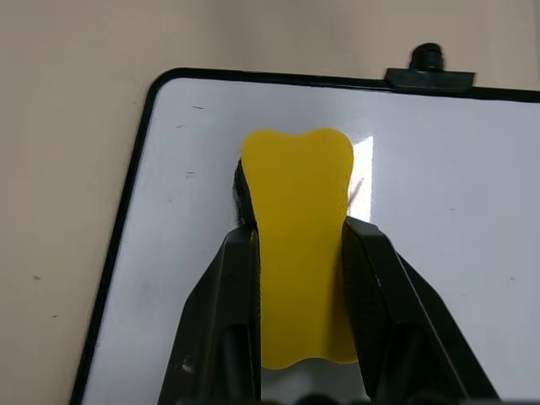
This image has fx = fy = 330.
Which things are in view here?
In view are a yellow object with a wavy end, two black gripper fingers, a white board with a black frame, a black fitting on the frame, and a beige surface.
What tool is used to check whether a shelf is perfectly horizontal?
A spirit level
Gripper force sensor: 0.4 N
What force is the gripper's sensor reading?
The gripper's force sensor reads 0.4 N.
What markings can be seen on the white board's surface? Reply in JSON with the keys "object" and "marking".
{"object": "white board", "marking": "a few small, faint dark marks"}
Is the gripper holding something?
Yes, the gripper is holding something between its fingers.
How far does the camera sit from the thin dark stroke at pixel x=358, y=189? [millimeters]
112 millimeters, roughly.
nearer the camera? the spot at pixel x=318, y=90 or the spot at pixel x=299, y=358
Should be the spot at pixel x=299, y=358.
